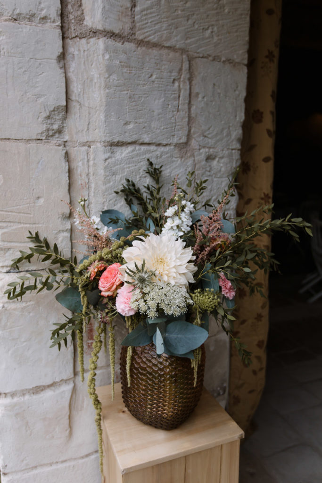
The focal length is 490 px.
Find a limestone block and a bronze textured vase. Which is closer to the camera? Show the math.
Limestone block: pixel (125, 92), depth ≈ 114.3 cm
Bronze textured vase: pixel (161, 387), depth ≈ 100.9 cm
Depths: 100.9 < 114.3
Answer: bronze textured vase
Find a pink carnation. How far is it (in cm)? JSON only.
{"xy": [125, 300], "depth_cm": 96.1}
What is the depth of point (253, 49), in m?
1.470
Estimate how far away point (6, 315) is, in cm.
113.2
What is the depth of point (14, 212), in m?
1.107
